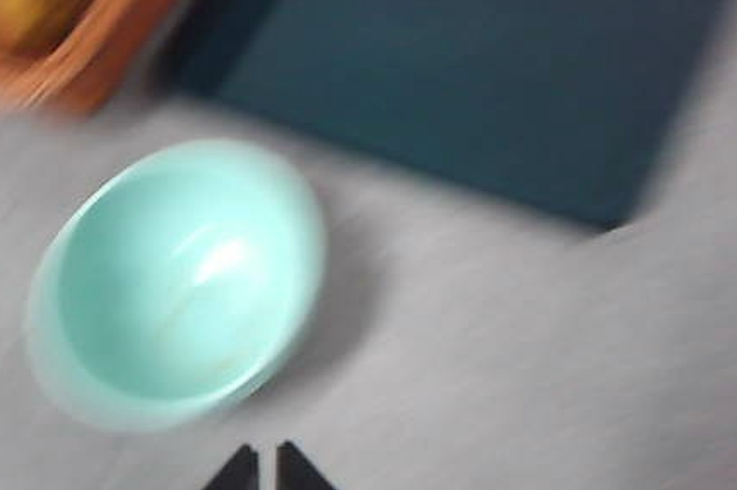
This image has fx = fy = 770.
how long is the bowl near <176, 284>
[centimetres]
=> 16.8 cm
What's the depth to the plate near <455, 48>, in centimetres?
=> 39.7 cm
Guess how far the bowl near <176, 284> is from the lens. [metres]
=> 0.379 m
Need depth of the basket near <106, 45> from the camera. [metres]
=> 0.412 m
